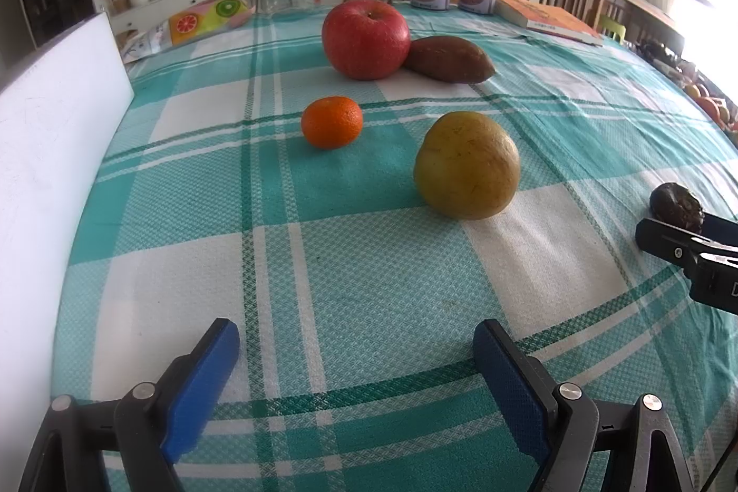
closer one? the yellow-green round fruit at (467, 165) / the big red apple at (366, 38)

The yellow-green round fruit

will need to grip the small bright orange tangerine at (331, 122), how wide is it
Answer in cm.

About 3.3 centimetres

